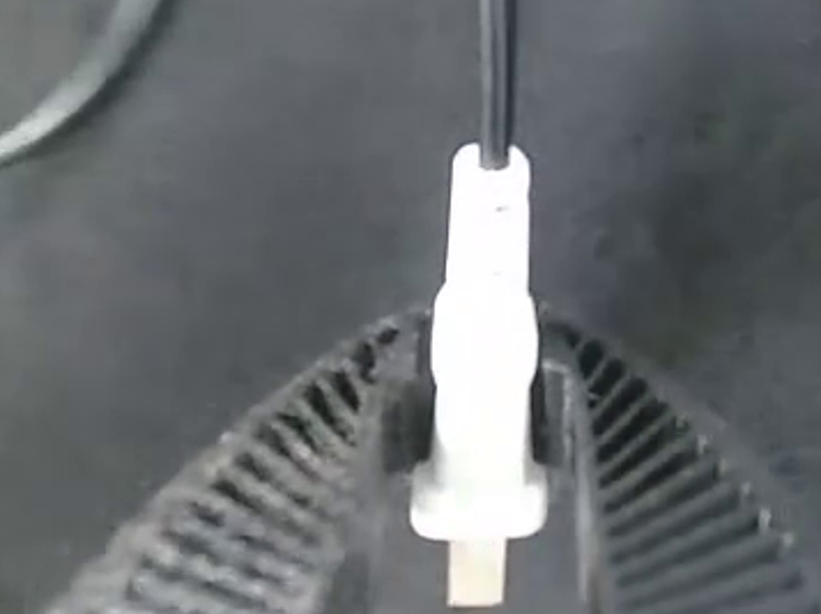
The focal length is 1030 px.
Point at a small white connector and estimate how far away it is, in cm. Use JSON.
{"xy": [479, 497], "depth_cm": 11.9}
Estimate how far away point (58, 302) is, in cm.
16.3
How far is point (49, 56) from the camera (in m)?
0.154
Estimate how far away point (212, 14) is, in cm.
14.8
